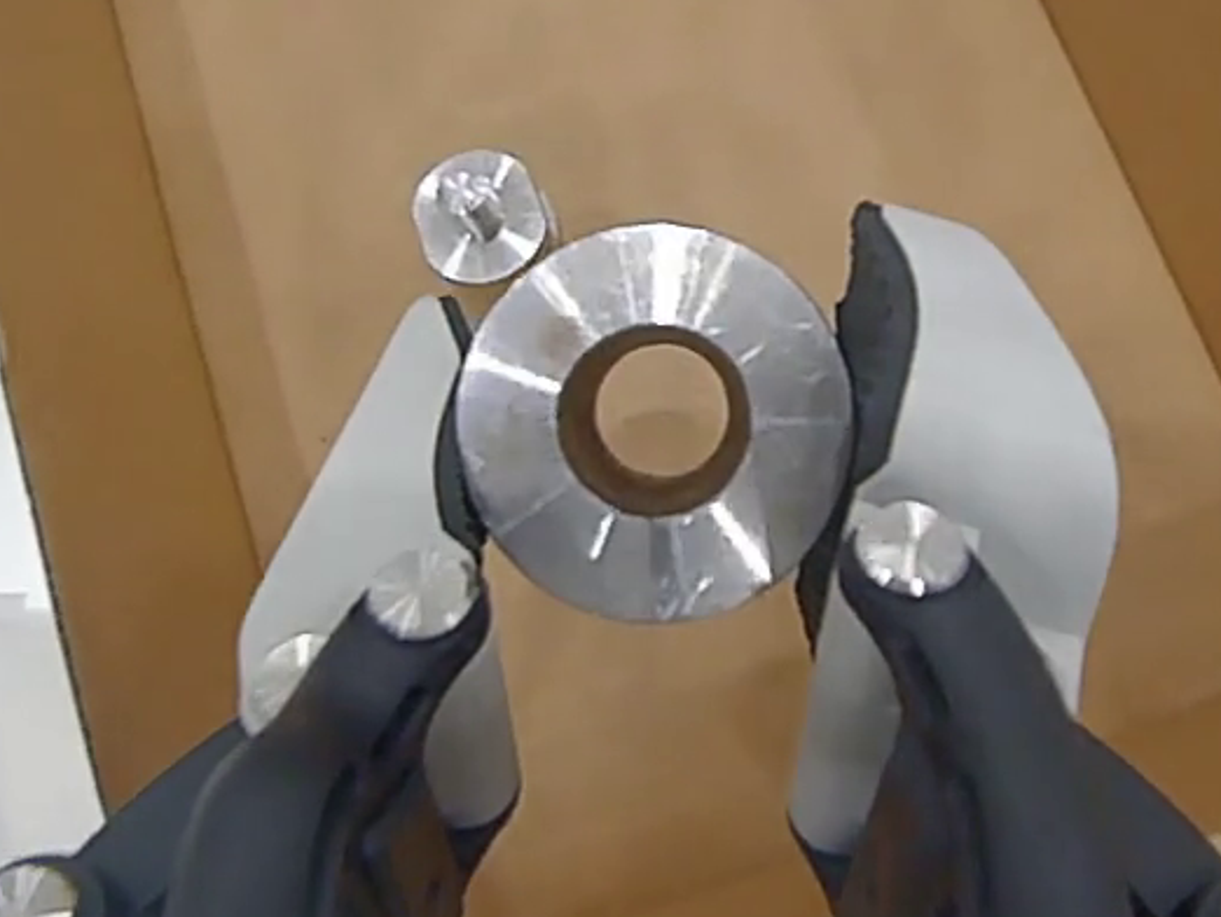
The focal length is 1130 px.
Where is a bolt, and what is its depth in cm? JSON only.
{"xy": [487, 211], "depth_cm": 19.7}
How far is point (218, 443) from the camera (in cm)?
23.7
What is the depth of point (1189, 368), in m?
0.229
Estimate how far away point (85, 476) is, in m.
0.189
